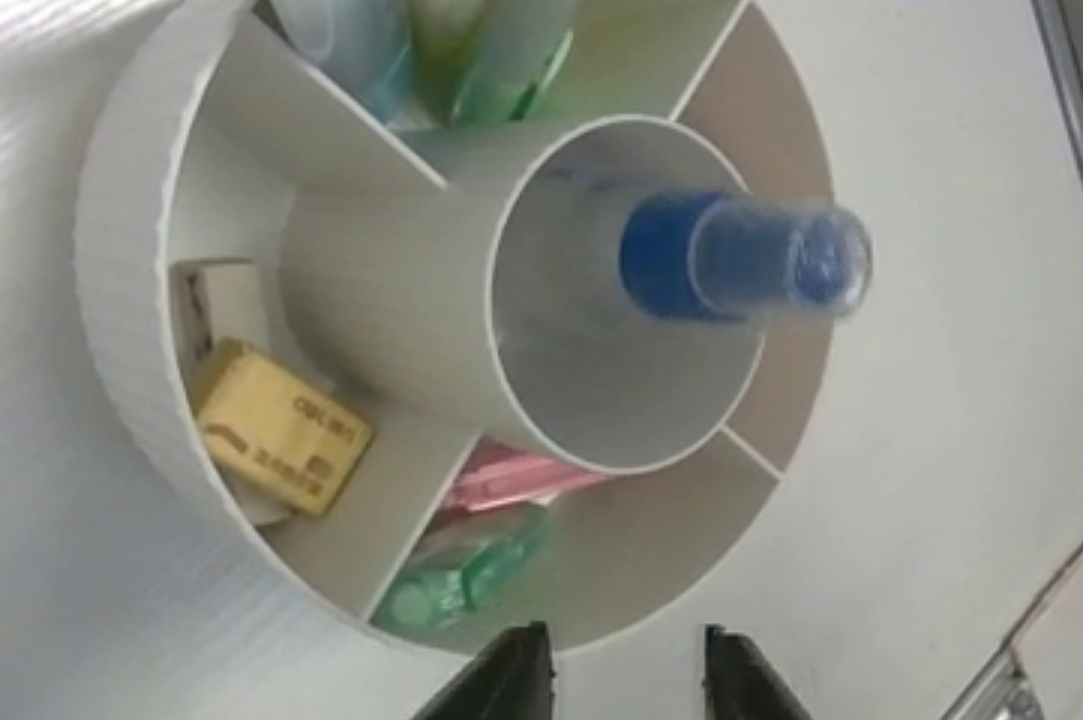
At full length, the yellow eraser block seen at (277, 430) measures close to 3.4cm.
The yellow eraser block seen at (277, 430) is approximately 2.2cm in width.
